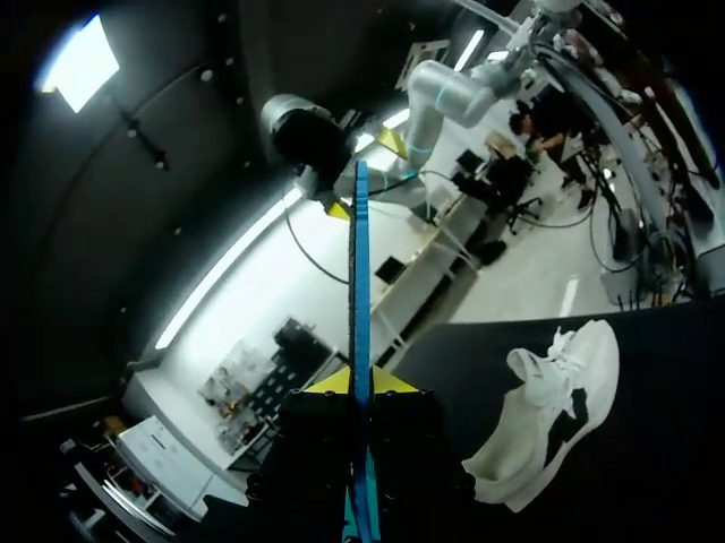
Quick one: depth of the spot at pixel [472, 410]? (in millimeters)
379mm
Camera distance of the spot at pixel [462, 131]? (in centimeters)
390.2cm
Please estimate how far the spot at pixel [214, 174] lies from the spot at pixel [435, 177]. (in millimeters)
3403mm
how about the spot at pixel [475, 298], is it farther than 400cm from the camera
no
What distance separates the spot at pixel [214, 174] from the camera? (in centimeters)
233.5cm
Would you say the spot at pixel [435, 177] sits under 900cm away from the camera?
yes
